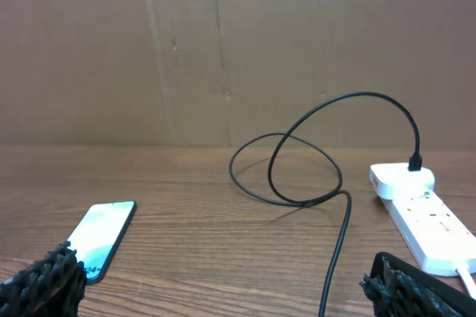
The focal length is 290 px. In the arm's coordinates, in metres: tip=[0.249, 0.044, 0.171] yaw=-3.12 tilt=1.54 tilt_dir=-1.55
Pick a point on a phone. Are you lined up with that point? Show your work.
Phone: at (95, 237)
Where the gripper would land if lowered vertically: below the image
Error right in the image ≈ -0.200 m
Error up in the image ≈ 0.233 m
Image right, in the arm's axes = (cos(yaw), sin(yaw)) = (cos(-3.12), sin(-3.12)) = (-1.000, -0.022)
Image up, in the arm's axes = (-sin(yaw), cos(yaw)) = (0.022, -1.000)
Move = error right × image right + error up × image up = -0.200 × (-1.000, -0.022) + 0.233 × (0.022, -1.000) = (0.205, -0.229) m
New position = tip + move = (0.249, 0.044) + (0.205, -0.229) = (0.454, -0.185) m
Length of the move = √(0.205² + (-0.229)²) = 0.307 m
Lined up (within 0.02 m)? 0.307 ≥ 0.02, so no
